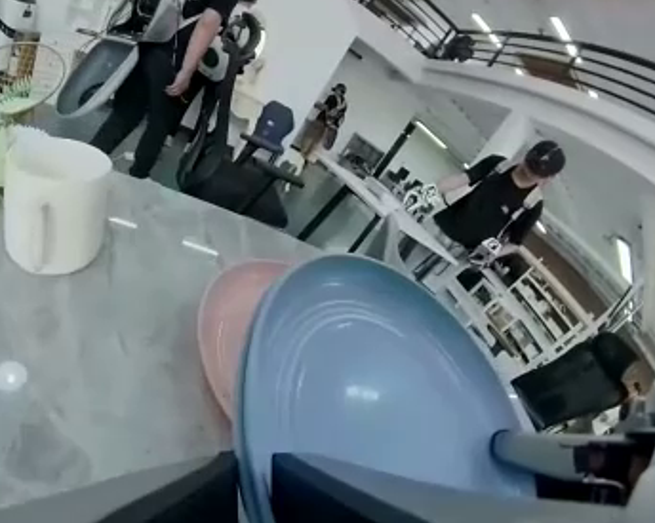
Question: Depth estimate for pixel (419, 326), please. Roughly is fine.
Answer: about 8 inches

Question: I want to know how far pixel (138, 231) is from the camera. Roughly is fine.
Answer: about 11 inches

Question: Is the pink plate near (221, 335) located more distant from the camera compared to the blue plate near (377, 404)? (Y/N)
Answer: Y

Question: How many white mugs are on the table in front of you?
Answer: There is one white mug on the table.

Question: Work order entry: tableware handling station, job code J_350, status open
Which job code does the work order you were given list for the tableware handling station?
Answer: Job code J_350

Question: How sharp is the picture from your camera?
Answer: The picture is somewhat soft and lacks fine detail, especially in the background.

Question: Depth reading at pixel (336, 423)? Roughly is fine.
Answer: about 5 inches

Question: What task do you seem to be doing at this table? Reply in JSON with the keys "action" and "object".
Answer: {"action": "gripping or handling", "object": "plate"}

